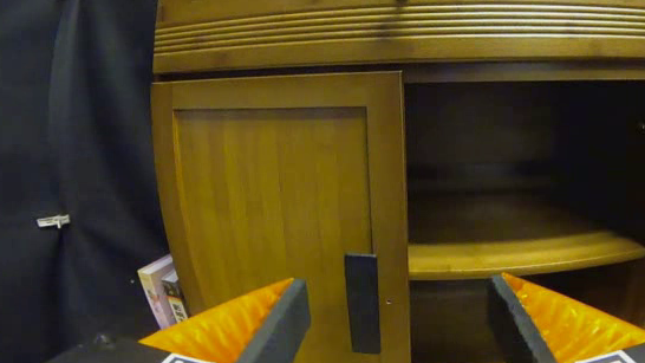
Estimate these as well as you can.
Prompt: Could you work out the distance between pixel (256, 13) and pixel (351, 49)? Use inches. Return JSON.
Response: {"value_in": 4.4}

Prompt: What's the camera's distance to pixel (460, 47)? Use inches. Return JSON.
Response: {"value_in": 11.5}

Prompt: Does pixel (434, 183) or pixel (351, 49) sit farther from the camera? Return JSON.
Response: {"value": "pixel (434, 183)"}

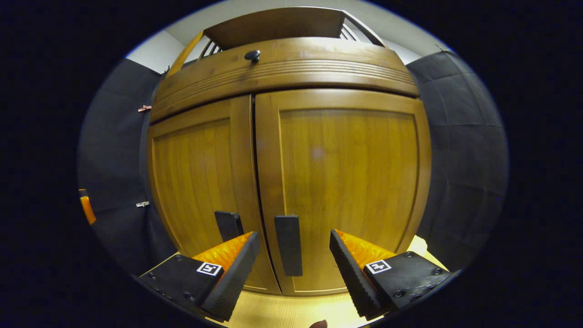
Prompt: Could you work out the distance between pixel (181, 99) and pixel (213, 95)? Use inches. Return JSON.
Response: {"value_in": 3.3}

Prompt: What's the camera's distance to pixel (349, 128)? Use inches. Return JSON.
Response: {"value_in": 6.8}

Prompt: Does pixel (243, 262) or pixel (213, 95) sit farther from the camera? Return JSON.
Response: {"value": "pixel (213, 95)"}

